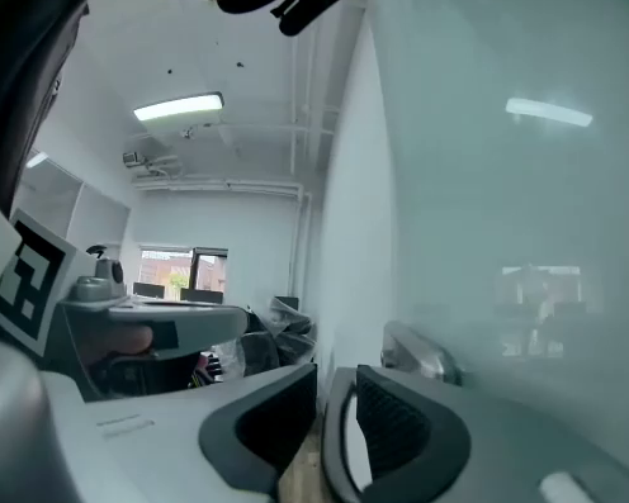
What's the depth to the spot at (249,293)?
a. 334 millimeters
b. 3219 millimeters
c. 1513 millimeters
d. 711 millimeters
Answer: b
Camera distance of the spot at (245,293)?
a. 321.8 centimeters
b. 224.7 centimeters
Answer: a
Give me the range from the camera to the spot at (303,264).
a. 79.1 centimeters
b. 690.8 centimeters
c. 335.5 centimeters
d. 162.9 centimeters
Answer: c
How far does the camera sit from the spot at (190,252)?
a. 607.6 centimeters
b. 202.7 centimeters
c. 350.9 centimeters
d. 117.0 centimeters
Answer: c
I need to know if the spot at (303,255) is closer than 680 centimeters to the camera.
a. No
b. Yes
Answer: b
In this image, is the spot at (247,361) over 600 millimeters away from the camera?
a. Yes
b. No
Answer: a
